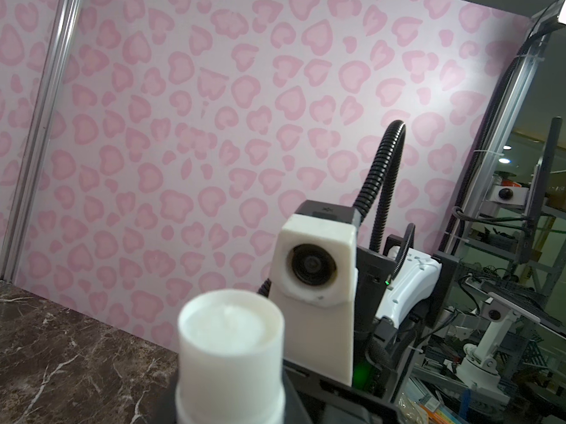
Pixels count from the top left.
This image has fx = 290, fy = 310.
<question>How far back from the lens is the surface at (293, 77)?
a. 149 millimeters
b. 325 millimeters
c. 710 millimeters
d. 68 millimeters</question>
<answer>c. 710 millimeters</answer>
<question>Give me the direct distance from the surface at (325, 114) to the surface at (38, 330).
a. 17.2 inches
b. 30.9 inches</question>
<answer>b. 30.9 inches</answer>
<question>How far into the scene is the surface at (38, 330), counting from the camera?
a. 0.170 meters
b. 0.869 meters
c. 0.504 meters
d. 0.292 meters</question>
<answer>c. 0.504 meters</answer>
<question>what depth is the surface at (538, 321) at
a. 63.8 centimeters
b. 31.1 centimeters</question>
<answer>a. 63.8 centimeters</answer>
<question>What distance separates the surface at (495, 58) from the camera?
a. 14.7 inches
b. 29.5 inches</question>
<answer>b. 29.5 inches</answer>
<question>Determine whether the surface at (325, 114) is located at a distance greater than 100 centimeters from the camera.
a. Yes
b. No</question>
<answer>b. No</answer>
